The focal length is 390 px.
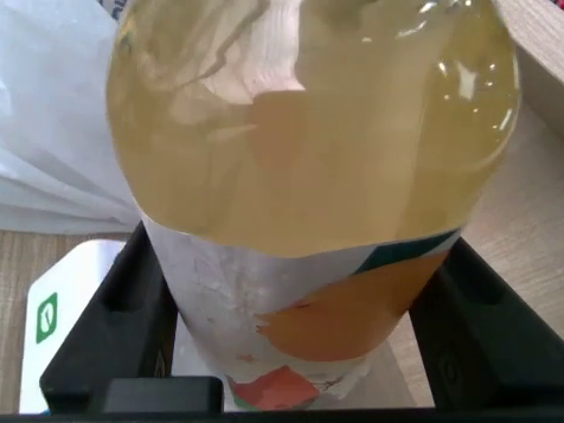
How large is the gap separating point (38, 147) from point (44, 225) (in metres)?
0.04

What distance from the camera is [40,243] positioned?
0.20 metres

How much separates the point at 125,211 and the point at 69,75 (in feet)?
0.29

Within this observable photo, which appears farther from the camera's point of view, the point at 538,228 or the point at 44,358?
the point at 538,228

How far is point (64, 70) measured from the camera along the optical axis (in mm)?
165

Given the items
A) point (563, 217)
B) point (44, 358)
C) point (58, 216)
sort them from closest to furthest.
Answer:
1. point (44, 358)
2. point (58, 216)
3. point (563, 217)

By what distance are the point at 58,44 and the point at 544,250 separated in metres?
0.36

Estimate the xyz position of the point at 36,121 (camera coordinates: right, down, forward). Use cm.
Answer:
(-11.6, -4.2, 17.3)

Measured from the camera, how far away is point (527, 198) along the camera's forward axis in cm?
34.2

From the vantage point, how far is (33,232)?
195 mm

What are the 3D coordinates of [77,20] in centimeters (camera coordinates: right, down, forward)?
(-8.7, -8.2, 15.8)

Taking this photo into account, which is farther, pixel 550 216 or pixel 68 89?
pixel 550 216

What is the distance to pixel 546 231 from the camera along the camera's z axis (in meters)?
0.33

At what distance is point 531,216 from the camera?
1.106 ft

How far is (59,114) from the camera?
6.89 inches

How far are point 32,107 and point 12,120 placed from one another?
0.44 inches

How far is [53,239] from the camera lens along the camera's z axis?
0.20 meters

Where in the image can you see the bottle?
(312, 140)
